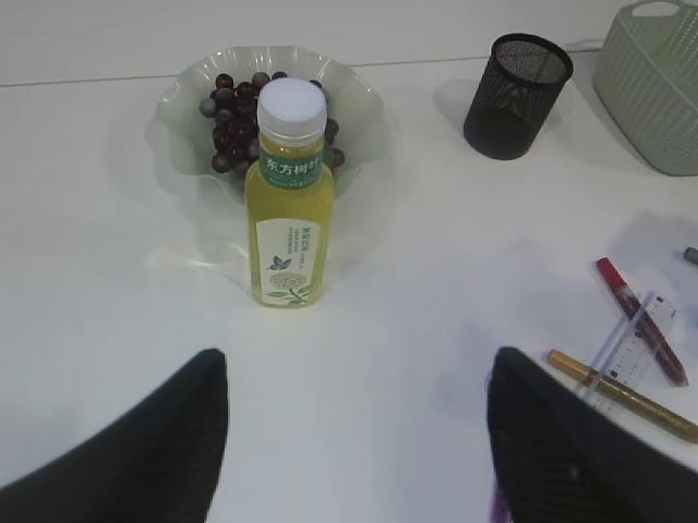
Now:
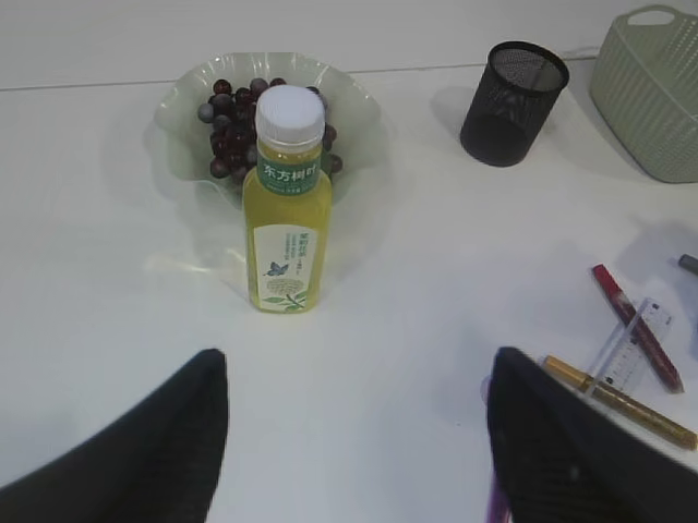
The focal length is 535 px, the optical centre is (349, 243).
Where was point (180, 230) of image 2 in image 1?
[183, 225]
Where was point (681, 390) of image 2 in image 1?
[685, 383]
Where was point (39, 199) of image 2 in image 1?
[42, 195]
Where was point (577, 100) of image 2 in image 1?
[581, 92]
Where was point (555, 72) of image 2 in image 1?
[559, 64]
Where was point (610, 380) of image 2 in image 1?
[614, 374]
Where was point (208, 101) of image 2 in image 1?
[210, 96]
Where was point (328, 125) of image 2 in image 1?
[331, 119]
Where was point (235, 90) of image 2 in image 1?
[236, 85]
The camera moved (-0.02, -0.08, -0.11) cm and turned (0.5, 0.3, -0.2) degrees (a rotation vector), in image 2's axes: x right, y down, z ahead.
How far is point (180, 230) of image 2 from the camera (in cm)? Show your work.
Match in image 1: (183, 225)
Lens distortion: small
Corrected for the turn = (183, 225) rotated by (-0.5, -0.3, 0.2) degrees = (180, 229)
Disparity in y = 229 - 230 = -1 px, too small to triangulate
Depth by eye ≈ 49.7 cm
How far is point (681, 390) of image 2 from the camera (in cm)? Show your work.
Match in image 1: (685, 383)
Lens distortion: small
Corrected for the turn = (685, 383) rotated by (-0.5, -0.3, 0.2) degrees = (681, 389)
Disparity in y = 389 - 390 = -1 px, too small to triangulate
Depth by eye ≈ 45.7 cm
